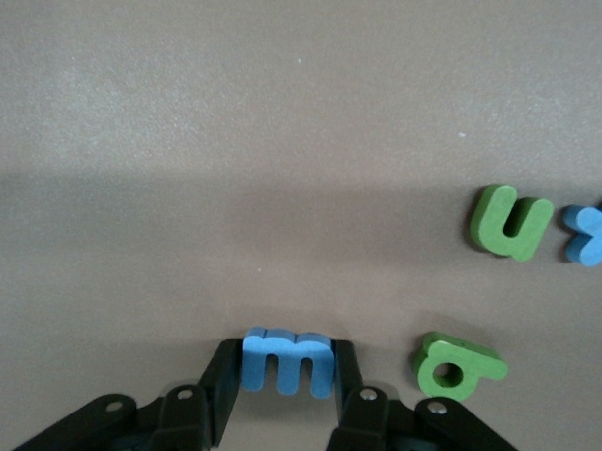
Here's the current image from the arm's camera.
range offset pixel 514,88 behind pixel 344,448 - 50 mm
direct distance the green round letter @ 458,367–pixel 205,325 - 101 mm
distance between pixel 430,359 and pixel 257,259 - 77 mm
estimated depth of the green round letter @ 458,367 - 147 mm
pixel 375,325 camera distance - 150 mm
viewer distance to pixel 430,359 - 144 mm
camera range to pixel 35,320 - 156 mm
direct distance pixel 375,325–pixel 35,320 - 138 mm
